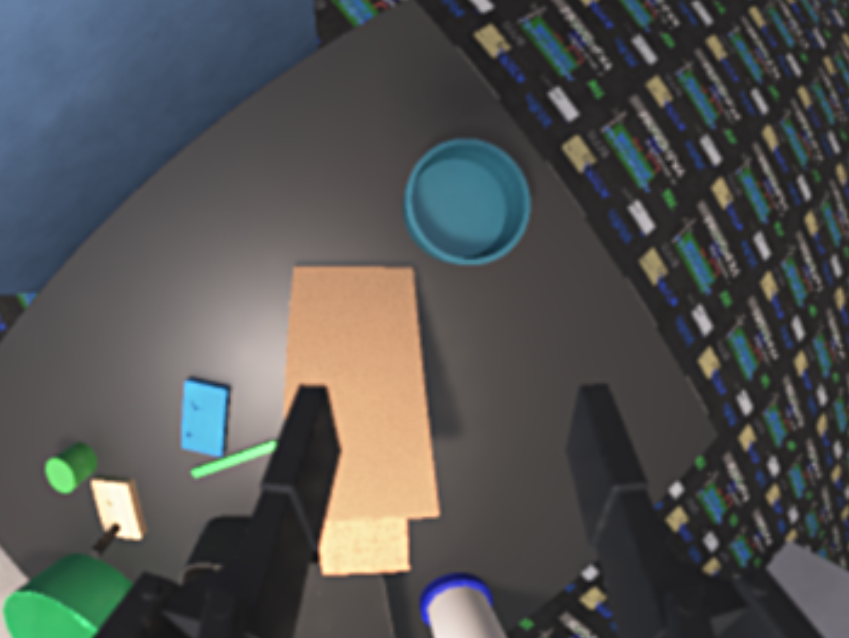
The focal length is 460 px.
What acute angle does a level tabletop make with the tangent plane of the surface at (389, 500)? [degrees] 37
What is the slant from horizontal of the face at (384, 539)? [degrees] 0
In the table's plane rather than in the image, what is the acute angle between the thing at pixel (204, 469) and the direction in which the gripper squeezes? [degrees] 21
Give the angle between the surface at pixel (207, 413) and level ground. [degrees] 3
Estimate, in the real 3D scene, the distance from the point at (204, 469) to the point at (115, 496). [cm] 12
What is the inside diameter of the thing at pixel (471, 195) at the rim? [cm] 11
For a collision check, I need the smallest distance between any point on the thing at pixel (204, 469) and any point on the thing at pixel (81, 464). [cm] 13
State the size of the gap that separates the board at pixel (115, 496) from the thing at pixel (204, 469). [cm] 8
